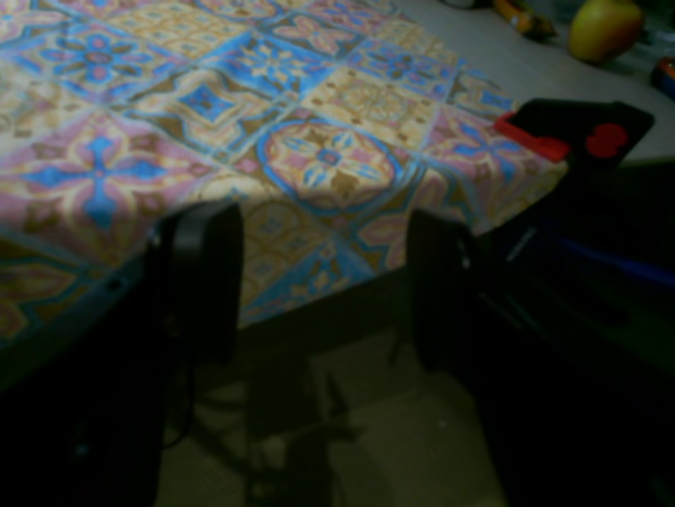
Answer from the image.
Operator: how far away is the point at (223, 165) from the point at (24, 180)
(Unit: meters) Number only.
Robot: 0.09
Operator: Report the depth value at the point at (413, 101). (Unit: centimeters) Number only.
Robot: 30
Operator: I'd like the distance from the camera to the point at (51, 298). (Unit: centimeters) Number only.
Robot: 19
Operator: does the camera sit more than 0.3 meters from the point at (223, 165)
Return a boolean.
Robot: False
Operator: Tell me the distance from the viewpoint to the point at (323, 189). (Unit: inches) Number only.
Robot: 9
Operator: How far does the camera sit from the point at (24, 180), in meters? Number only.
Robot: 0.17
